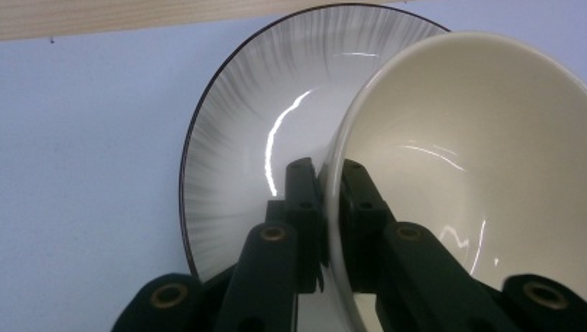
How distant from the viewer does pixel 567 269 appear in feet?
0.37

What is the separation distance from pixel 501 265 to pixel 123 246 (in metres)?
0.16

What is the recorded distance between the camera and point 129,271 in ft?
0.41

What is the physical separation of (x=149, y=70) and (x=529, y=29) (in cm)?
25.2

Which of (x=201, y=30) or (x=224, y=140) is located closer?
(x=224, y=140)

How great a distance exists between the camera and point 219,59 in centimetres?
15.6

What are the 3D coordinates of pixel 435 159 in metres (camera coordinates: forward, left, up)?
(0.157, -0.072, 0.003)

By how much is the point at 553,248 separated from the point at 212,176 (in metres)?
0.14

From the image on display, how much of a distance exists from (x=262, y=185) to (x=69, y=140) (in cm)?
8.4

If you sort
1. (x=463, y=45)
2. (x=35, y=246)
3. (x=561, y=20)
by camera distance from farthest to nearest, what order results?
(x=561, y=20) > (x=35, y=246) > (x=463, y=45)

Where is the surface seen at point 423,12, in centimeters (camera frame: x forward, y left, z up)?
(19.8, -8.3, 9.9)

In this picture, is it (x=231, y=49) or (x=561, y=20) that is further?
(x=561, y=20)

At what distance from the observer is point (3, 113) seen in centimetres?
12.7

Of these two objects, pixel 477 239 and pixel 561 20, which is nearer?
pixel 477 239

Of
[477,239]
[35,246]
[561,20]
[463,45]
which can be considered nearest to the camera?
[463,45]

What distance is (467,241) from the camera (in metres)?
0.15

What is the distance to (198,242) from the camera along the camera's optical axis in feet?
0.36

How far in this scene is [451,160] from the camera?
156mm

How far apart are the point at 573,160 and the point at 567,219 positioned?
0.074ft

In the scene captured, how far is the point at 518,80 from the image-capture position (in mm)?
108

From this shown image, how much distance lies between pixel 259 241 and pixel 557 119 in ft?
0.37

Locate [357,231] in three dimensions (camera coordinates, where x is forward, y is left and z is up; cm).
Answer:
(7.5, -1.5, -1.6)

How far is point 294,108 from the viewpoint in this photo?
14.9 centimetres
